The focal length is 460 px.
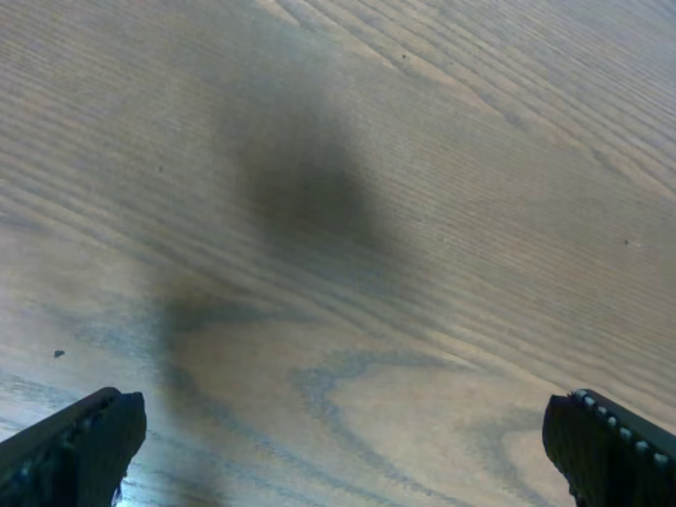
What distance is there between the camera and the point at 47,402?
0.689ft

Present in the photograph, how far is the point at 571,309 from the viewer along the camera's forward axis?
0.31 m

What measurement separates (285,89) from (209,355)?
16.6cm

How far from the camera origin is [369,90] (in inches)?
11.94

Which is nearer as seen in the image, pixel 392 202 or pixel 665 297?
pixel 392 202

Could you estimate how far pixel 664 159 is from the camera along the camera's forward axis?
1.215 feet

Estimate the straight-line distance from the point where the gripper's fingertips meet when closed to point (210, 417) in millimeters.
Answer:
155

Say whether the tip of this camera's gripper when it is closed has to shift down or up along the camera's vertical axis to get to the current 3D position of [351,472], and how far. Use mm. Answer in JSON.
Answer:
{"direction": "down", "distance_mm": 81}

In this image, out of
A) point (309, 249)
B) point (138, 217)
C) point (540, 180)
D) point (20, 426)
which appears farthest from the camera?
point (540, 180)

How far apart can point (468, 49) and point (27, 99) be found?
28.6cm

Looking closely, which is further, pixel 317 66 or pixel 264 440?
pixel 317 66

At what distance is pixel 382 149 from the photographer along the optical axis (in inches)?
11.58

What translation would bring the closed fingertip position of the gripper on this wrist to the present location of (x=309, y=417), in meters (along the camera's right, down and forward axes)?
(-0.016, 0.052, 0.145)

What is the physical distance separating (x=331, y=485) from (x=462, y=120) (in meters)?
0.25

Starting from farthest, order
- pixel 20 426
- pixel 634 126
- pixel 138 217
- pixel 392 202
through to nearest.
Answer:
pixel 634 126
pixel 392 202
pixel 138 217
pixel 20 426

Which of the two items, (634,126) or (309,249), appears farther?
(634,126)

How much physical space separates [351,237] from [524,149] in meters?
0.15

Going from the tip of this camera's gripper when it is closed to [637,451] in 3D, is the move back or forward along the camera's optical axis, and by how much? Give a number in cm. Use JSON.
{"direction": "back", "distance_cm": 2.3}

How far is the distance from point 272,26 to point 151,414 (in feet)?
0.79

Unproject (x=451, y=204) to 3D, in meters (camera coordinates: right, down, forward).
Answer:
(0.075, -0.032, 0.299)

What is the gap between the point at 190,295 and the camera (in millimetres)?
239

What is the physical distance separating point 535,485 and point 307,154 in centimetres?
24.0

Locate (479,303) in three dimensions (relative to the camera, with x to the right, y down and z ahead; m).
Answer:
(0.089, 0.031, 0.286)

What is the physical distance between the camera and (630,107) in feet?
1.23

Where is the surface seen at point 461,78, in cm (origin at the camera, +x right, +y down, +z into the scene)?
(8.9, -12.7, 32.9)

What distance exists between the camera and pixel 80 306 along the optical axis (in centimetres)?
22.4

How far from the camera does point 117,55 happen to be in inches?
10.24
